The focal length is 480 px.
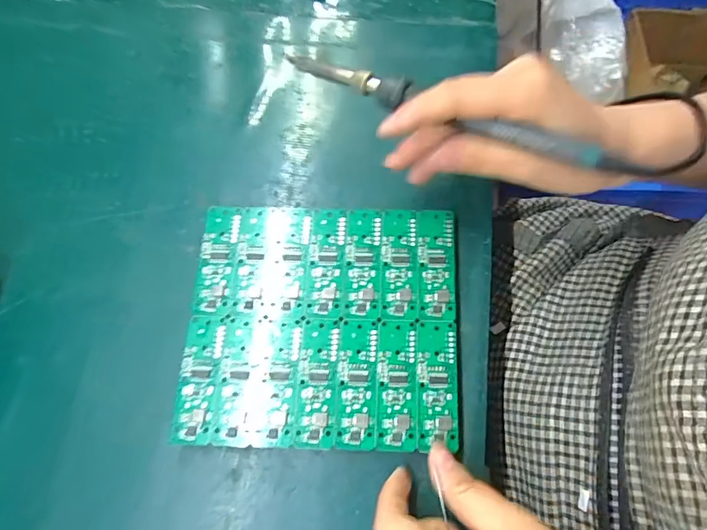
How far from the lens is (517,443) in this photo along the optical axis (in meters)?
0.297

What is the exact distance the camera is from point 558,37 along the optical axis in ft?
2.661

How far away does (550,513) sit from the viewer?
0.891 ft

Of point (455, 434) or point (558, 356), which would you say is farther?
point (558, 356)

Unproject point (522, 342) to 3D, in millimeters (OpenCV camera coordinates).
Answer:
(117, 53, 320)

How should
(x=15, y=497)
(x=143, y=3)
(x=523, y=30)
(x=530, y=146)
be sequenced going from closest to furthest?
(x=530, y=146) → (x=15, y=497) → (x=143, y=3) → (x=523, y=30)

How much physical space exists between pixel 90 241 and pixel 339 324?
0.165 m

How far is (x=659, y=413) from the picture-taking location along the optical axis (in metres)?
0.190

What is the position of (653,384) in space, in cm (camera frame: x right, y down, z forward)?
(12.9, 5.1, 19.6)

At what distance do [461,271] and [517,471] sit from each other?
134mm

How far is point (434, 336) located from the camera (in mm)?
265

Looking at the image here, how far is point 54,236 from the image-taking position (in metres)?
0.311

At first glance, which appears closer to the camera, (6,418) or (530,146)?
(530,146)

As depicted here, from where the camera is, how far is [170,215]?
313 millimetres

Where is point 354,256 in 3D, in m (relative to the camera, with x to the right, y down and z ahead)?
(0.001, -0.005, 0.284)

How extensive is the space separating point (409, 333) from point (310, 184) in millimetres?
121

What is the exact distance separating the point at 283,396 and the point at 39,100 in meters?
0.270

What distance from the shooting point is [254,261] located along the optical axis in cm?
28.8

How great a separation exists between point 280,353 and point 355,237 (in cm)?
8.1

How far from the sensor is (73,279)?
30.1cm

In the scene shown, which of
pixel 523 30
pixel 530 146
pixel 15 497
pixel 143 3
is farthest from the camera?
pixel 523 30

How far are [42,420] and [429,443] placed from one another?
211mm

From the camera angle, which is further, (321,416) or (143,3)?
(143,3)
